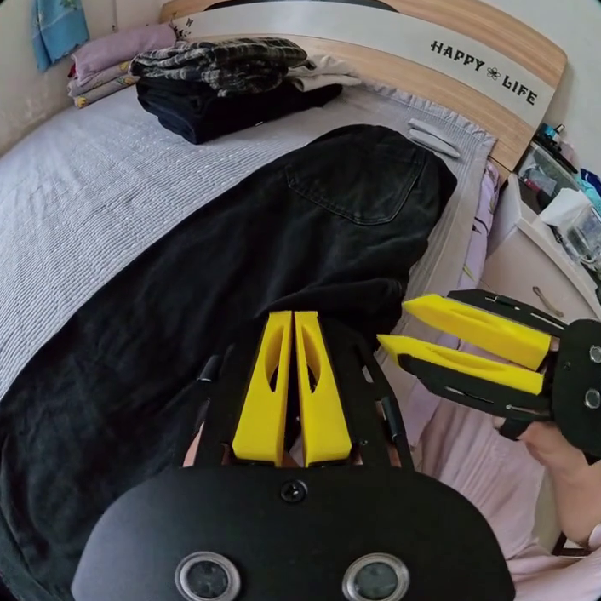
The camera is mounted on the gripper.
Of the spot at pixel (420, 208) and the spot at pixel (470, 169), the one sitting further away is the spot at pixel (470, 169).
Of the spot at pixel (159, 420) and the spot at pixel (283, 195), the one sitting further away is the spot at pixel (283, 195).
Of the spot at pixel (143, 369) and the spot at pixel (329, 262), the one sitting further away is the spot at pixel (329, 262).
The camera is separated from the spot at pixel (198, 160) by 46 cm.
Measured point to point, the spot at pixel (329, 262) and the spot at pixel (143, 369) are 25 cm apart.
